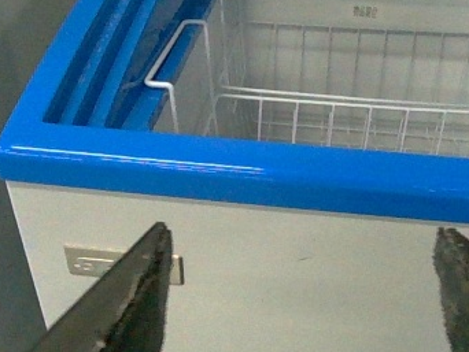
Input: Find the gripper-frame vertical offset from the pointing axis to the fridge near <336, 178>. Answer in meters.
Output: Move the gripper 0.091 meters down.
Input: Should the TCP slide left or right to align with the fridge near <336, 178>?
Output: Right for the fridge near <336, 178>.
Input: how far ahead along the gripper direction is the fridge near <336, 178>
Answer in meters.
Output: Approximately 0.150 meters.
